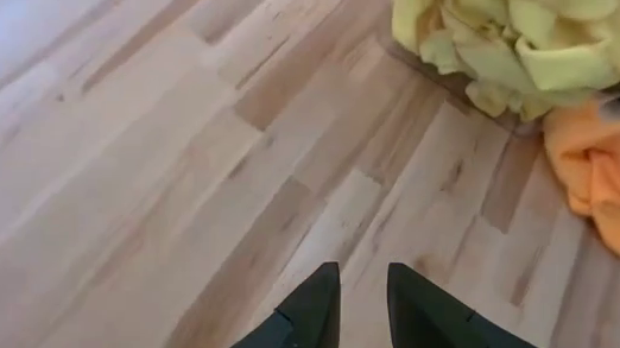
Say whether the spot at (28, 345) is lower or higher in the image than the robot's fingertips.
lower
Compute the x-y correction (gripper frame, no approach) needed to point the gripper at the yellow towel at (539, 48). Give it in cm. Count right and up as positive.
18.8, 8.2
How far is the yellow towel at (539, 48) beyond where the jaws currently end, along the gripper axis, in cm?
30.6
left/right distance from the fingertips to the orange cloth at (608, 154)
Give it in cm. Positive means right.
29.9
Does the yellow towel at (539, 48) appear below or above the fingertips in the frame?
above
